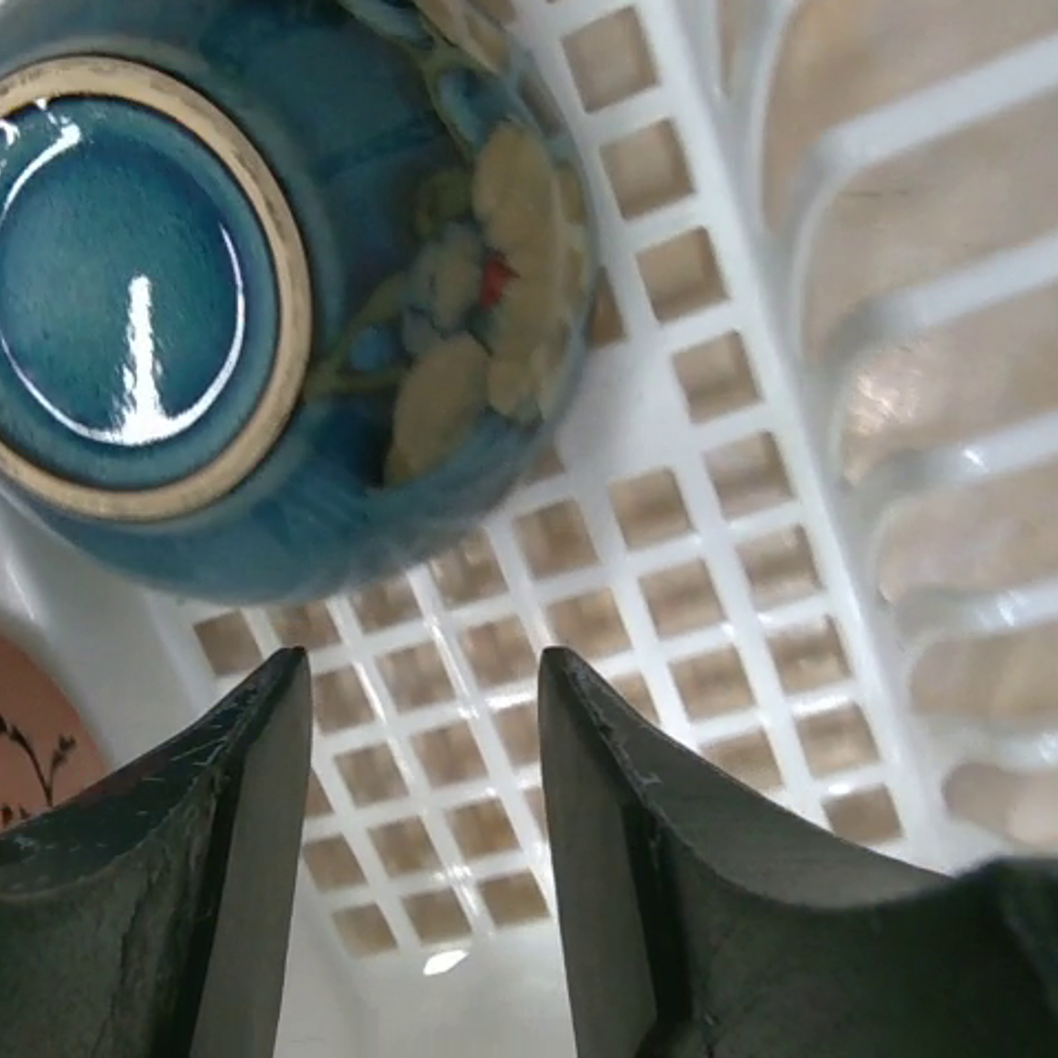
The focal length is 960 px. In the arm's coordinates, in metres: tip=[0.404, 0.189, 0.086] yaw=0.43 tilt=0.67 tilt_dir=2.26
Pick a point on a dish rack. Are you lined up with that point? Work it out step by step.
Dish rack: at (940, 527)
Where the gripper would land if lowered vertically: (480, 577)
Gap right in the picture ≈ 0.088 m
Gap up in the picture ≈ 0.015 m
Picture right, in the arm's axes = (cos(yaw), sin(yaw)) = (cos(0.43), sin(0.43)) = (0.909, 0.417)
Picture up, in the arm's axes = (-sin(yaw), cos(yaw)) = (-0.417, 0.909)
Move = gap right × picture right + gap up × picture up = 0.088 × (0.909, 0.417) + 0.015 × (-0.417, 0.909) = (0.074, 0.050) m
New position = tip + move = (0.404, 0.189) + (0.074, 0.050) = (0.478, 0.239) m
Length of the move = √(0.074² + 0.050²) = 0.089 m
Lined up (within 0.02 m)? 0.089 ≥ 0.02, so no
